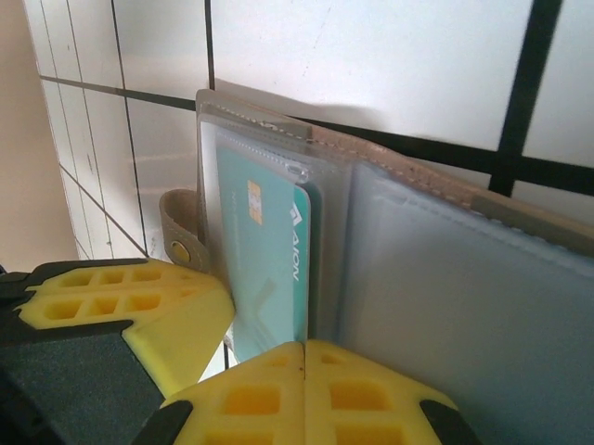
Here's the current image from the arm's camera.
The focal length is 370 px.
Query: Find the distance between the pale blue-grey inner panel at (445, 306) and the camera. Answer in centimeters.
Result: 6.7 cm
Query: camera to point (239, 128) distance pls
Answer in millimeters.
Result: 106 mm
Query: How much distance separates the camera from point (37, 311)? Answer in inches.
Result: 4.4 in
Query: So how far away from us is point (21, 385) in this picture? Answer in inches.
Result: 3.9 in
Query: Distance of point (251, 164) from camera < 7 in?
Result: yes
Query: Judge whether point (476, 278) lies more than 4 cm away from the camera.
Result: yes
